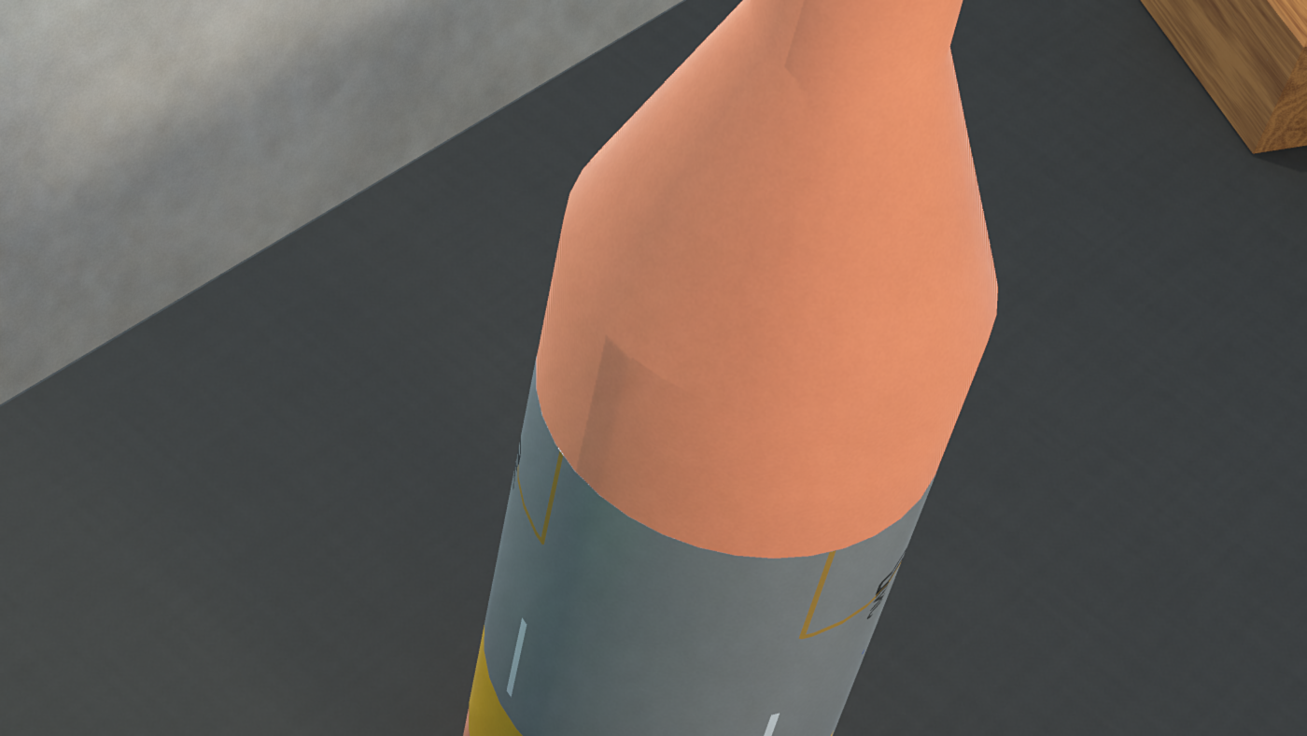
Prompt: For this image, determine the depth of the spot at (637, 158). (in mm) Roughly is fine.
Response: Estimated at 395 millimetres.

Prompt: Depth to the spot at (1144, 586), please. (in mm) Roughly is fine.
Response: The depth is 626 millimetres.

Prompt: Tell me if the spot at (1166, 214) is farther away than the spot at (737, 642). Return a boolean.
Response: True

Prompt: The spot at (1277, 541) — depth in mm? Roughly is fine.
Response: 644 millimetres.

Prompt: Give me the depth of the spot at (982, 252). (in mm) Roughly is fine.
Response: Its depth is about 404 millimetres.

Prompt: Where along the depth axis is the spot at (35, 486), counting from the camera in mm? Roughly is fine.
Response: Roughly 588 millimetres from the viewpoint.

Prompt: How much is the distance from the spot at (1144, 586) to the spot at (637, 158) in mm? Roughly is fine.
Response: Roughly 280 millimetres in a straight line.

